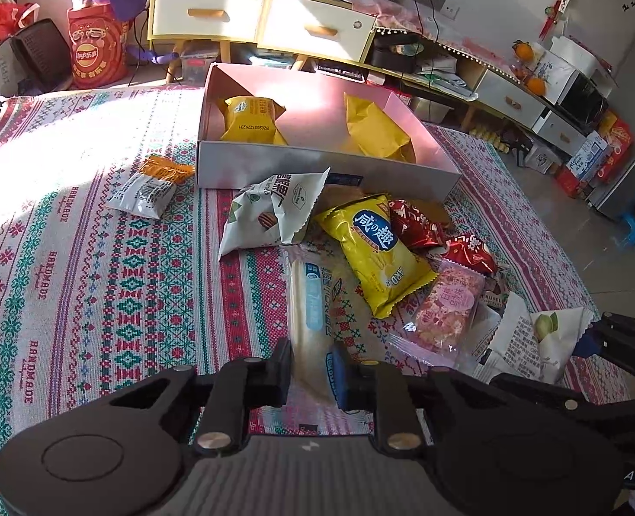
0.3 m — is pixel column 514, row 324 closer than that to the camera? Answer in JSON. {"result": true}
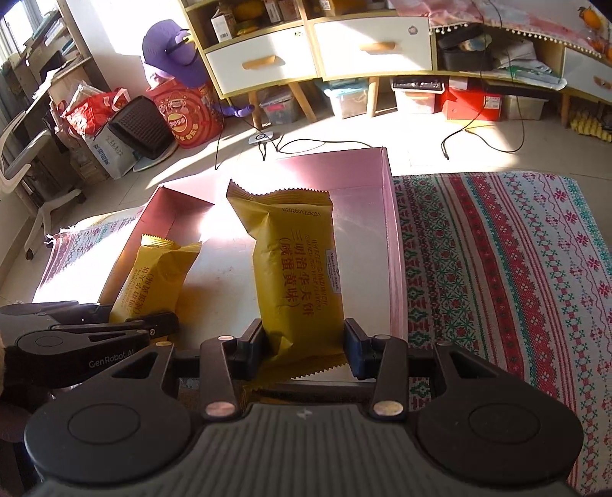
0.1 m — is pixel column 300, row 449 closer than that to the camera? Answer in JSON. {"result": true}
